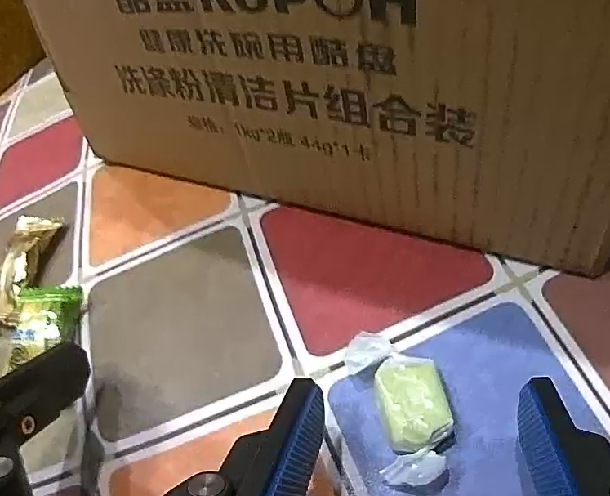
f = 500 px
Q1. please estimate depth for the gold snack at (x=22, y=264)
Report lengths in metres.
A1. 0.193 m.

Q2. please estimate depth for pixel (x=127, y=67)
Report lengths in metres.
A2. 0.169 m.

Q3. please estimate depth for pixel (x=511, y=62)
Report lengths in metres.
A3. 0.102 m.

Q4. please estimate depth for pixel (x=378, y=97)
Report lengths in metres.
A4. 0.129 m.

Q5. please estimate depth for pixel (x=482, y=109)
Report lengths in metres.
A5. 0.116 m.

Q6. please estimate depth for pixel (x=488, y=404)
Report lengths in metres.
A6. 0.130 m.

